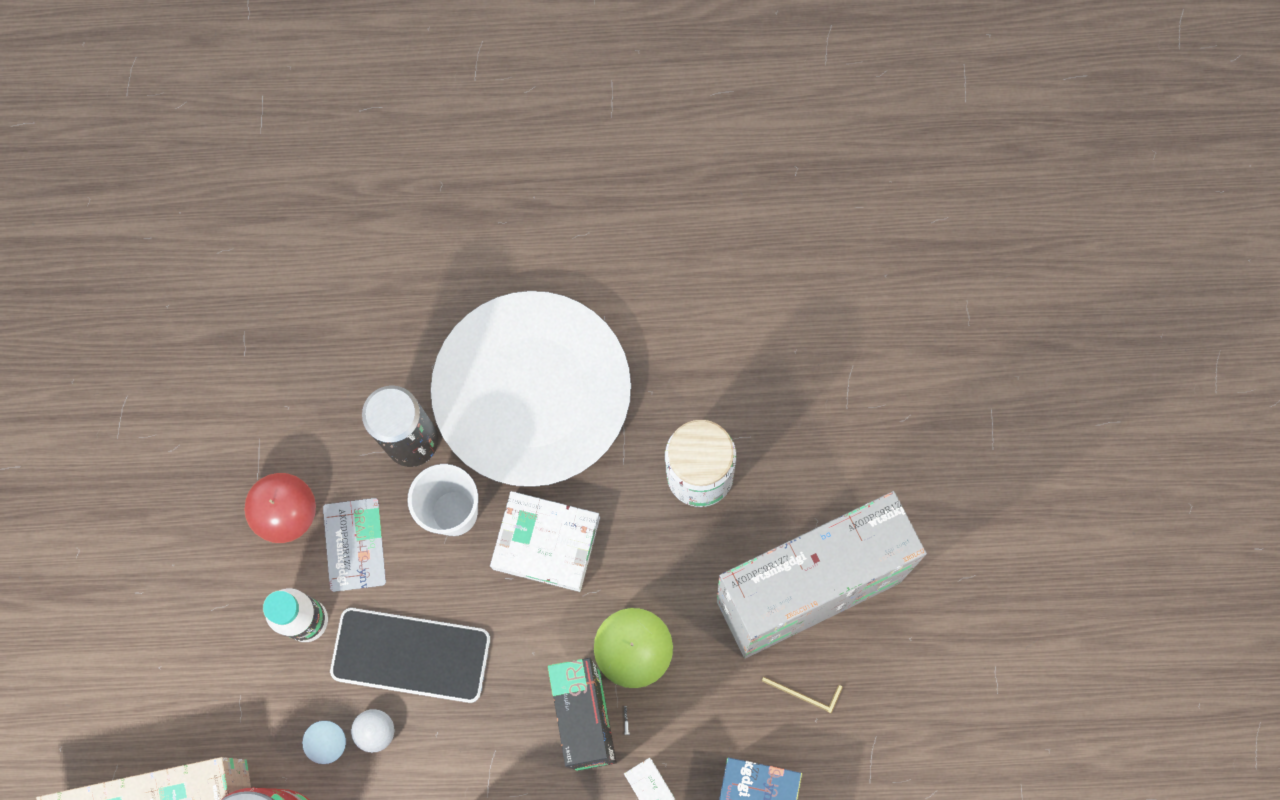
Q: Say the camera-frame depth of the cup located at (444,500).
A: Roughly 1.79 meters.
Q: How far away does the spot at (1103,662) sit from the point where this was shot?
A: Roughly 1.74 meters.
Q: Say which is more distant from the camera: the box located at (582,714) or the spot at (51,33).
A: The spot at (51,33).
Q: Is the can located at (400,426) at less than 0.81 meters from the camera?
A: No.
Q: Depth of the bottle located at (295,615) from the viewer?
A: Roughly 1.66 meters.
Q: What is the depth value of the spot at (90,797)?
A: Roughly 1.65 meters.
